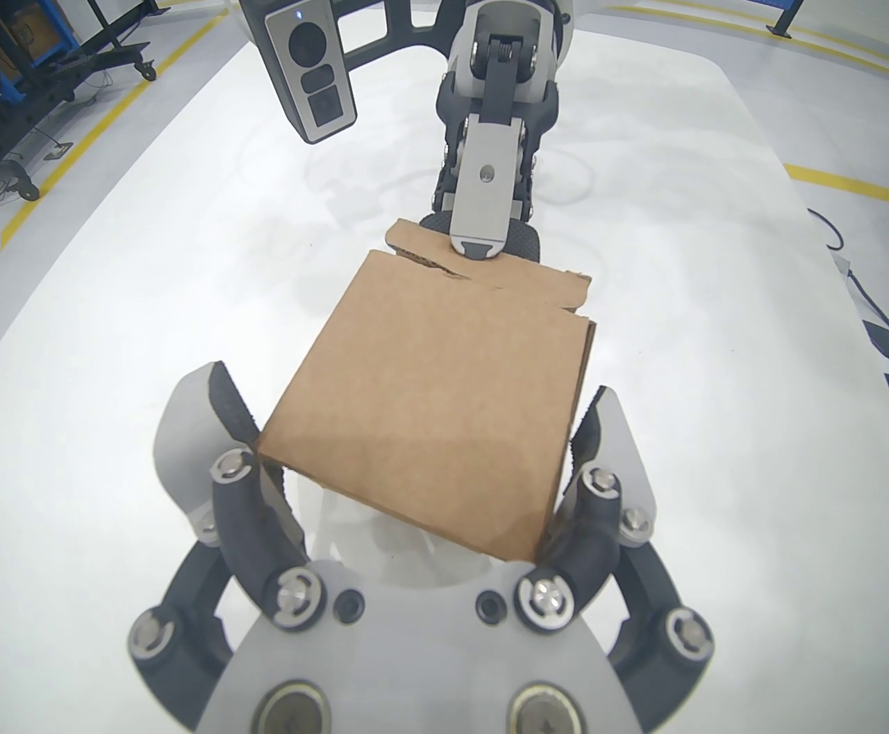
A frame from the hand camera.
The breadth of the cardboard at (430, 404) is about eighty-four millimetres.
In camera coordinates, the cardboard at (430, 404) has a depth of ninety-nine millimetres.
